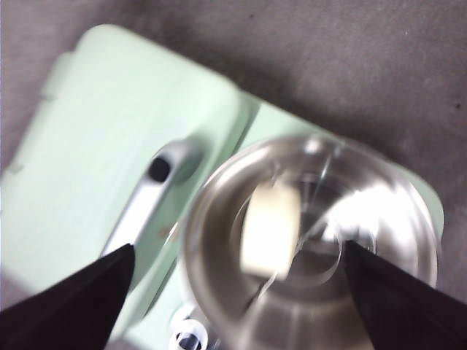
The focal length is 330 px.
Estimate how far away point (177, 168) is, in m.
0.23
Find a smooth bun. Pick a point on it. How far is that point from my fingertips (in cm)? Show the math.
Where the fingertips would meet: pixel (241, 252), depth ≈ 12.3 cm
Smooth bun: pixel (268, 227), depth ≈ 21.1 cm
Ahead = object depth - fingertip depth = 21.1 - 12.3 = 8.8 cm
Right of the fingertips ≈ 1.8 cm
Down from the fingertips ≈ 0.5 cm
Straight-line distance = √(ahead² + right² + down²) = √(8.8² + 1.8² + 0.5²) = 9.0 cm
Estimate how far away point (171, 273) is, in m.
0.30
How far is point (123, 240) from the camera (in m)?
0.24
